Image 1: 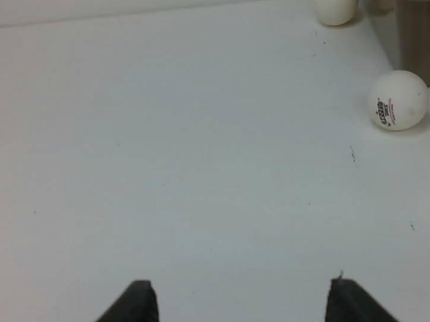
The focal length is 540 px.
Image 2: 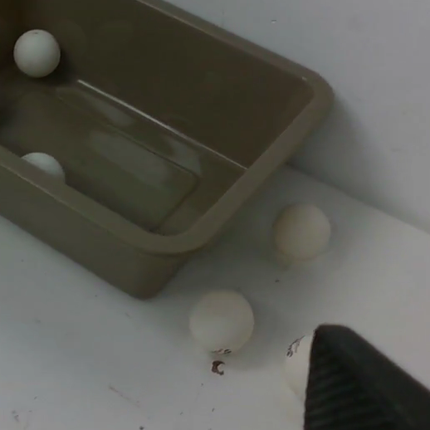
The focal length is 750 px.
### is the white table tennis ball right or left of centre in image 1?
right

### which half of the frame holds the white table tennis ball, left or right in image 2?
left

